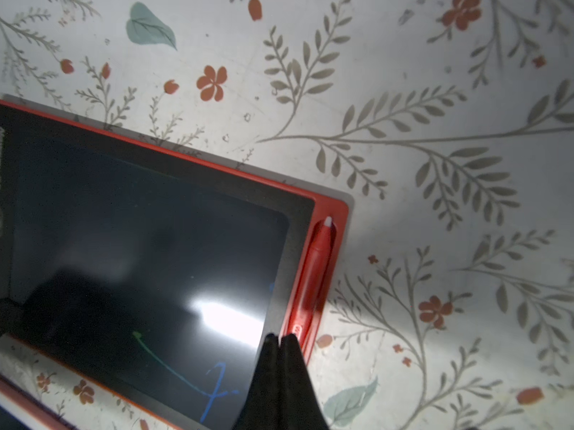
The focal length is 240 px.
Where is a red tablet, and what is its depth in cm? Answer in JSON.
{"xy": [121, 223], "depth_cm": 13.6}
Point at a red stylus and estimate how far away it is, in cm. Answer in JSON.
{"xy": [317, 257], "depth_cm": 10.9}
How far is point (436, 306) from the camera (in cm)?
10.5
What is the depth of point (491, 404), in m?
0.103
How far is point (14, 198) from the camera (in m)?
0.152
